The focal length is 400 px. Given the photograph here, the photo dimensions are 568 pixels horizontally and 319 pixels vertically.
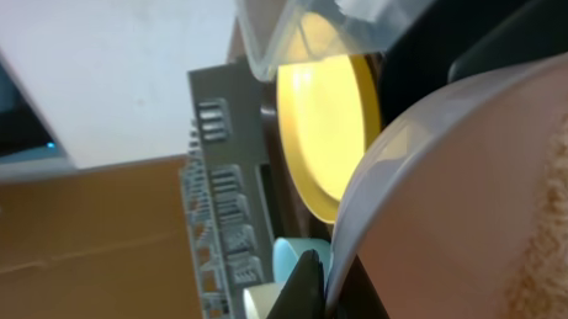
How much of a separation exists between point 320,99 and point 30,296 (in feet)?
3.034

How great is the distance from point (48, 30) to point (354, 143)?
1.732 feet

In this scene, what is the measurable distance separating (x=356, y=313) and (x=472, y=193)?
7.8 cm

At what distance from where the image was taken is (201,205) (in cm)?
86.8

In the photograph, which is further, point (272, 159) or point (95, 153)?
point (95, 153)

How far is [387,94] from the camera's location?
215mm

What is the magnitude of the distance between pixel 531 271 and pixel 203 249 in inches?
33.64

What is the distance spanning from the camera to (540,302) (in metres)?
0.131

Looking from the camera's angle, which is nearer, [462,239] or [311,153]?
[462,239]

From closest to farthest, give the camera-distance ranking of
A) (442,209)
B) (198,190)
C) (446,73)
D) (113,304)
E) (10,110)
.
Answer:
(442,209), (446,73), (198,190), (10,110), (113,304)

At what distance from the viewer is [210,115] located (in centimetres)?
53.9

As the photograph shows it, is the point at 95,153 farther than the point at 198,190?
Yes

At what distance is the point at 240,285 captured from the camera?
490mm

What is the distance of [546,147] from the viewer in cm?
11.6

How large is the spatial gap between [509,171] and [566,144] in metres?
0.019

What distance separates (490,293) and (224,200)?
0.407 metres

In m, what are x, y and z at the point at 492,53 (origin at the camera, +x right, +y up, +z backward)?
(0.103, 0.052, -0.185)

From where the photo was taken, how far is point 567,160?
0.386 ft

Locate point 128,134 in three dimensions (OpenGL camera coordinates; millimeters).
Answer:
(-366, 60, -990)

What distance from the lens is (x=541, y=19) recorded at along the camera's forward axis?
156mm

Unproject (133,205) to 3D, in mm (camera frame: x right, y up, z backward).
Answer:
(-388, -117, -1093)

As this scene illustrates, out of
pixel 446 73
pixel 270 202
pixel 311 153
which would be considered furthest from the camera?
pixel 270 202

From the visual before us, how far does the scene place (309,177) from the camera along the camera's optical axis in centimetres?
41.5
